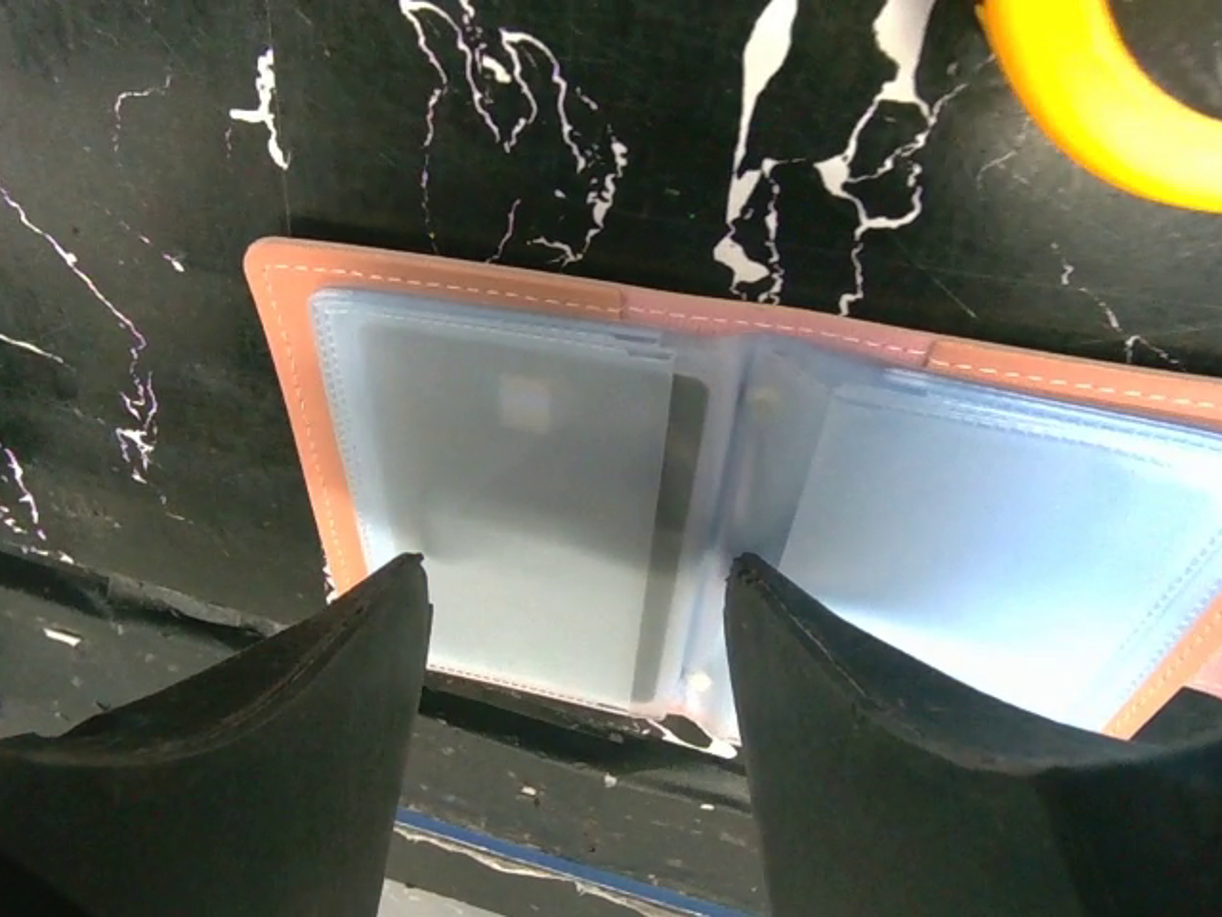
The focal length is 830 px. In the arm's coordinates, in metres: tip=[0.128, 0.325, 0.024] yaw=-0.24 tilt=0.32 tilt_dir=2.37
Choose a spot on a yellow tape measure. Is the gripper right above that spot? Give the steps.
Yellow tape measure: pixel (1192, 161)
Going straight down, the gripper lands at: (578, 559)
Offset right in the image ≈ 0.062 m
Offset up in the image ≈ 0.085 m
Image right, in the arm's axes = (cos(yaw), sin(yaw)) = (cos(-0.24), sin(-0.24)) = (0.971, -0.238)
Image up, in the arm's axes = (-sin(yaw), cos(yaw)) = (0.238, 0.971)
Move = offset right · image right + offset up · image up = 0.062 · (0.971, -0.238) + 0.085 · (0.238, 0.971) = (0.080, 0.068) m
Target = tip + move = (0.128, 0.325) + (0.080, 0.068) = (0.208, 0.393) m
Length of the move = √(0.080² + 0.068²) = 0.105 m
Lined up (within 0.02 m)? 0.105 ≥ 0.02, so no
